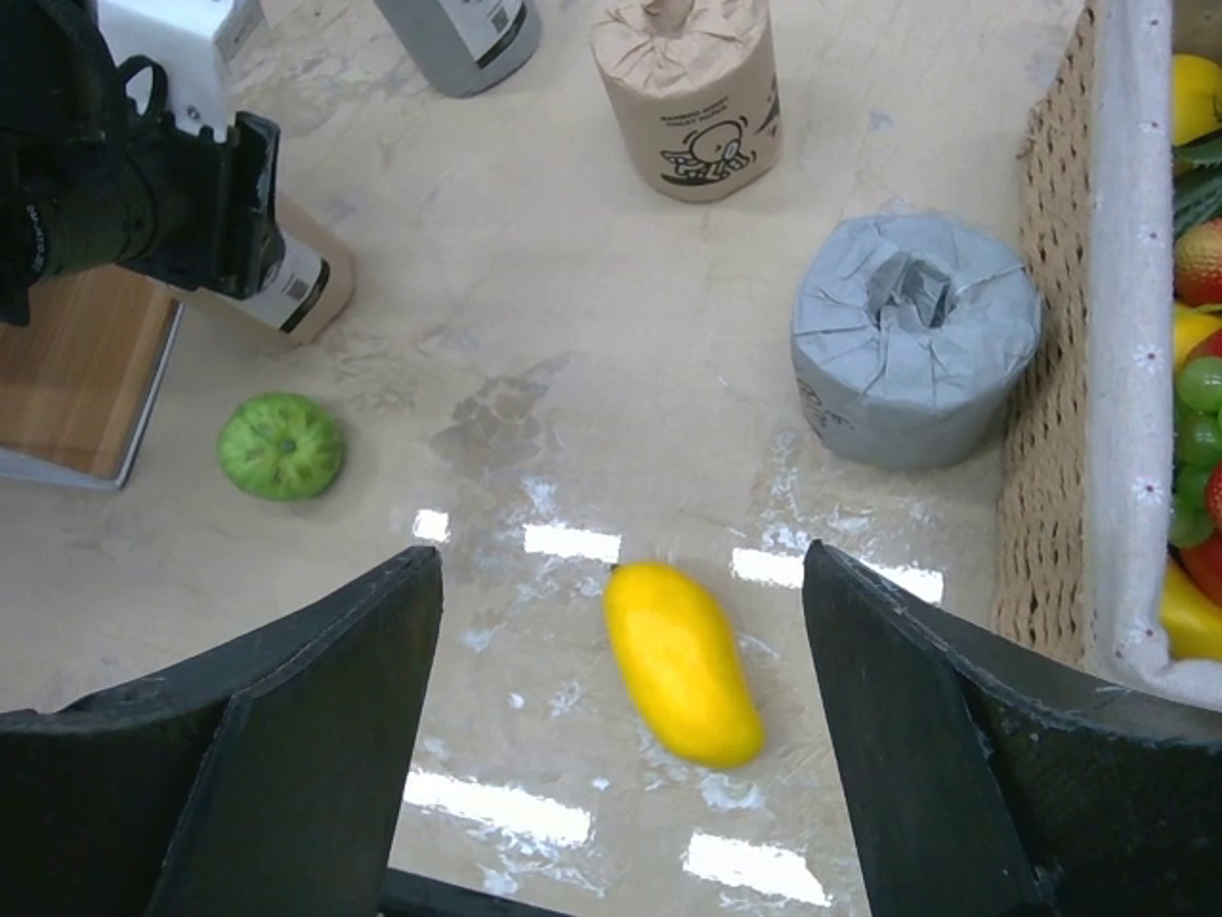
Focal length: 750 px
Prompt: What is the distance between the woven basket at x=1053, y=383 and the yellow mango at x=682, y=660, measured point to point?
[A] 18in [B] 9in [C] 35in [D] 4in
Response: B

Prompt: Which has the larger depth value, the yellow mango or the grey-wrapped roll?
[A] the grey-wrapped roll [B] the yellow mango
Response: B

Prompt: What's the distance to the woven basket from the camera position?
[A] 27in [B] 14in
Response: B

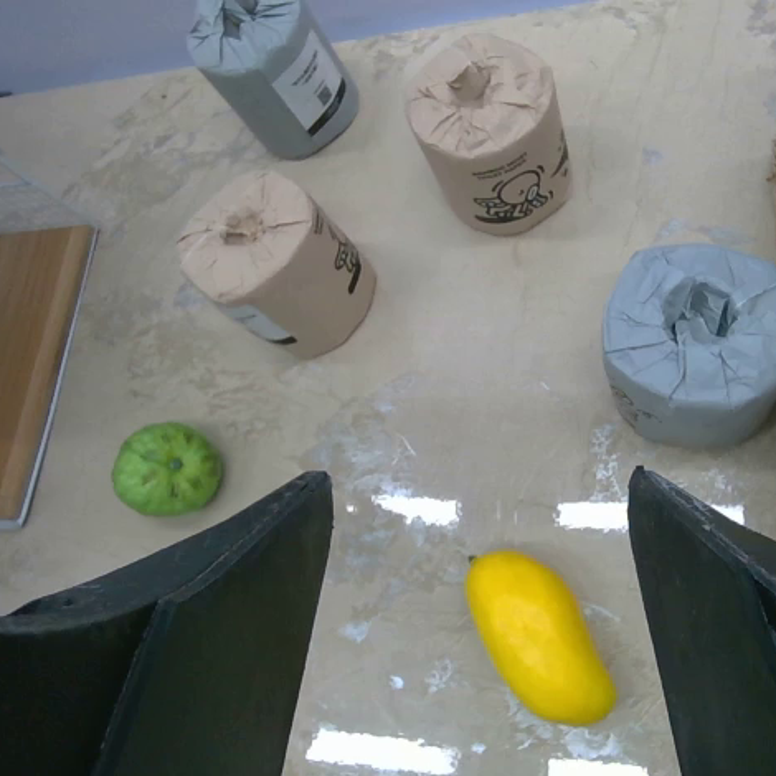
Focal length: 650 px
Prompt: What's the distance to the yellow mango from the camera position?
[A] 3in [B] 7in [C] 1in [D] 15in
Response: D

